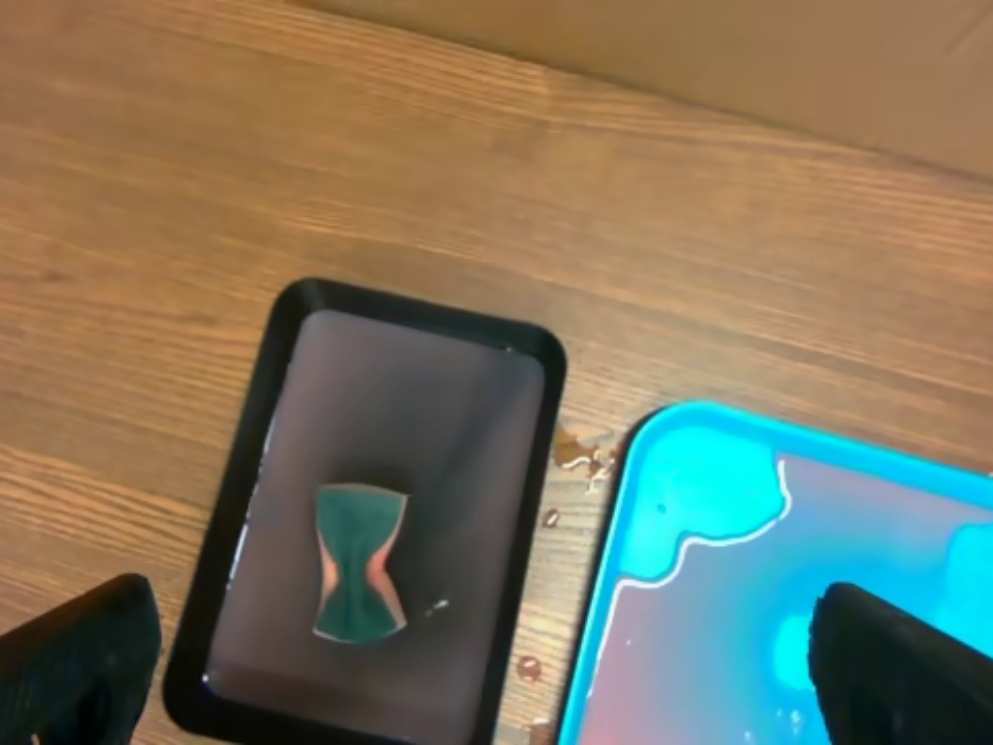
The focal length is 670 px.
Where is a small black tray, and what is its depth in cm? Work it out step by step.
Pixel: (439, 433)
Edge pixels: (218, 497), (525, 564)
Size in pixels = √((525 − 218)² + (564 − 497)²) = 314 px
Real size ≈ 19.9 cm
Distance = focal length × real size / size in pixels = 670 × 19.9 / 314 = 42.5 cm
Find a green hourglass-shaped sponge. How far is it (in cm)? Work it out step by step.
Pixel: (360, 559)
Edge pixels: (358, 643), (363, 485)
Size in pixels = √((363 − 358)² + (643 − 485)²) = 158 px
Real size ≈ 9.0 cm
Distance = focal length × real size / size in pixels = 670 × 9.0 / 158 = 38.2 cm
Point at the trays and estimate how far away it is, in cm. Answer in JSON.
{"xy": [673, 497], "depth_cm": 43.5}
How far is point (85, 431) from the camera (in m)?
0.442
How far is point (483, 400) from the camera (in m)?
0.446
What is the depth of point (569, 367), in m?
0.455
